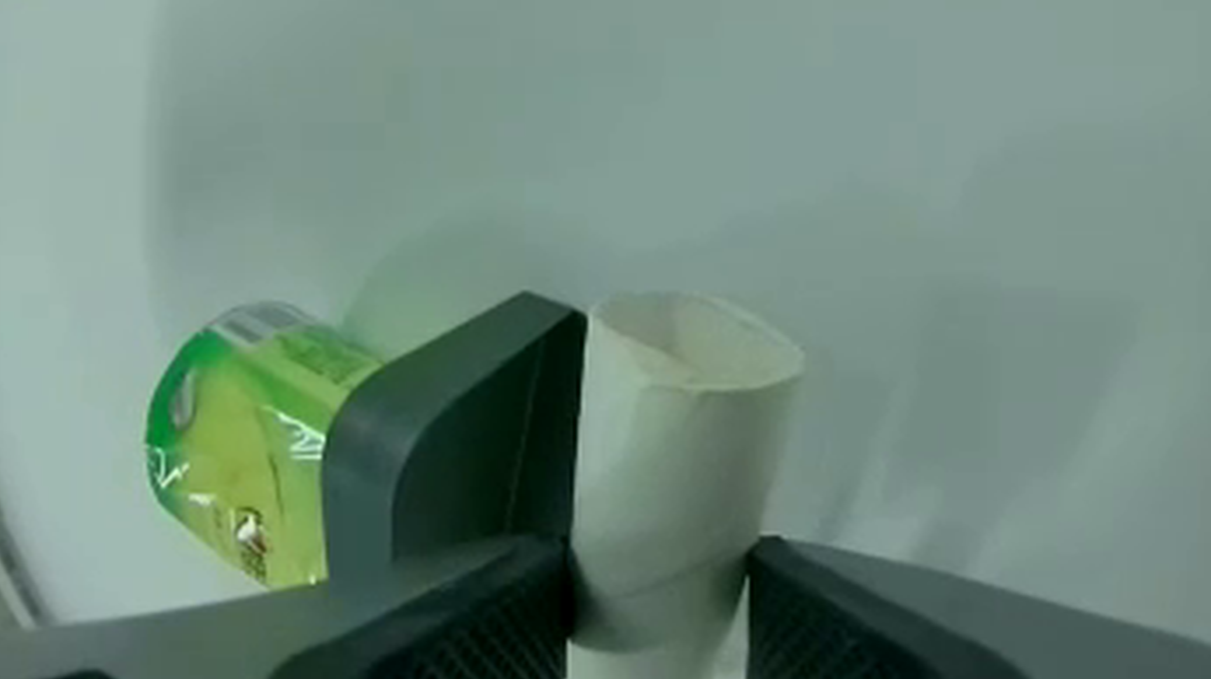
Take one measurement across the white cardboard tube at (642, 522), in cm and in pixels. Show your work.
True size ≈ 3.5 cm
Endpoints: (574, 516), (756, 532)
Size in the image = √((756 − 574)² + (532 − 516)²) = 183 px
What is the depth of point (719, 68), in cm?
14.4
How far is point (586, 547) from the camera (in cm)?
9.7
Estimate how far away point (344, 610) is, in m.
0.062
